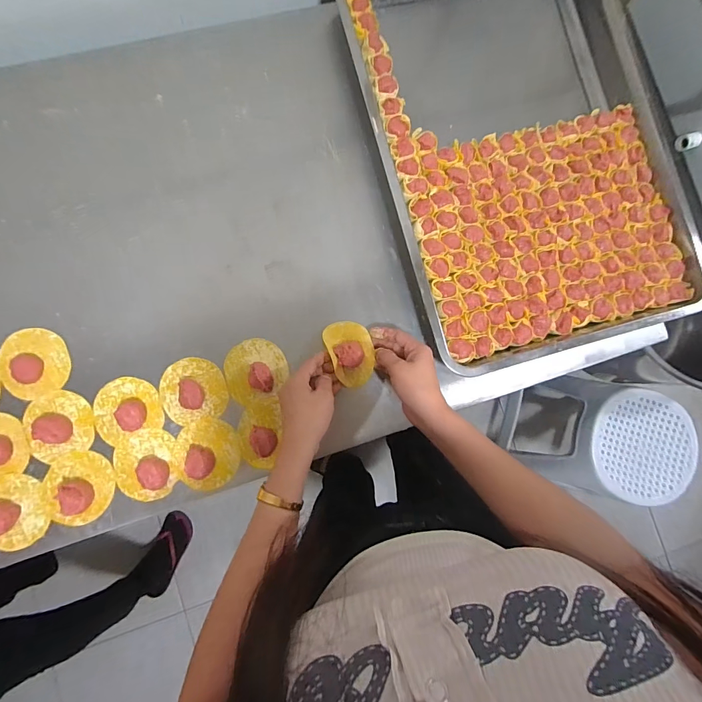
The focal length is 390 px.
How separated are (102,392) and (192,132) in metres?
0.36

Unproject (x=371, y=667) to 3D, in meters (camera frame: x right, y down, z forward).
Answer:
(0.010, 0.156, 0.190)

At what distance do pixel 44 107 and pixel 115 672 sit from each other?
174.7cm

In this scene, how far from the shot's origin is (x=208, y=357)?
0.51 m

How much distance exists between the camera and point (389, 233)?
53.9 cm

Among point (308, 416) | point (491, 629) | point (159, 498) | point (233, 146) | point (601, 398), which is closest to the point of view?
point (491, 629)

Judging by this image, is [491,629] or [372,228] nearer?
[491,629]

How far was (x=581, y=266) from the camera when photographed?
20.63 inches

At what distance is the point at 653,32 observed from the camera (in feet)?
2.07

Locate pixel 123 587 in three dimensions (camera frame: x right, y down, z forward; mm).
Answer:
(-589, 612, 996)

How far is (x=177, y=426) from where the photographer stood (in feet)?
1.59

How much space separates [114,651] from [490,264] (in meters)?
1.80

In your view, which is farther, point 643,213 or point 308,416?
point 643,213

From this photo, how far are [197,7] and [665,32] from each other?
0.72 metres

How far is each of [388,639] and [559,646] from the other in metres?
0.08

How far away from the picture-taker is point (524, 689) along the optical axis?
16.8 cm

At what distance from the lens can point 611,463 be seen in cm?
89.5

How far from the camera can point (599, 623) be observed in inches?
7.36

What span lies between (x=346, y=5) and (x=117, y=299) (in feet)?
1.60

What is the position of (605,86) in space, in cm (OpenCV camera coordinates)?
(37.7, -39.2, 56.9)

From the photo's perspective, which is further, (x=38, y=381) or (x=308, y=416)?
(x=38, y=381)

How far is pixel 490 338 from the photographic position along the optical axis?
1.639ft

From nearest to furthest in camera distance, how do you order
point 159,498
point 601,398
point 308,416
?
point 308,416 → point 159,498 → point 601,398
